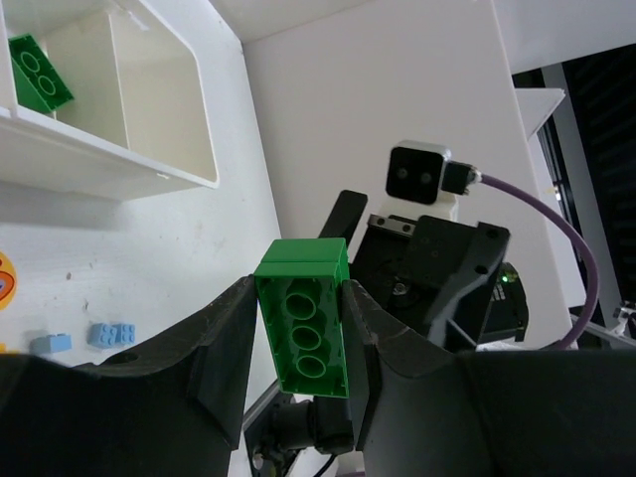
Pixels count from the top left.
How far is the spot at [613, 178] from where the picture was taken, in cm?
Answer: approximately 337.0 centimetres
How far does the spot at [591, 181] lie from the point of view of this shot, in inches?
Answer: approximately 138.5 inches
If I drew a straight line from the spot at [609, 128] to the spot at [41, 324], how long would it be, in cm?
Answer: approximately 416.9 centimetres
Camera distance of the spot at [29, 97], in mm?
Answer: approximately 259 millimetres
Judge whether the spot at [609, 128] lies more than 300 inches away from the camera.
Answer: no
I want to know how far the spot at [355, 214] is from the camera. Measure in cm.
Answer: approximately 27.2 centimetres
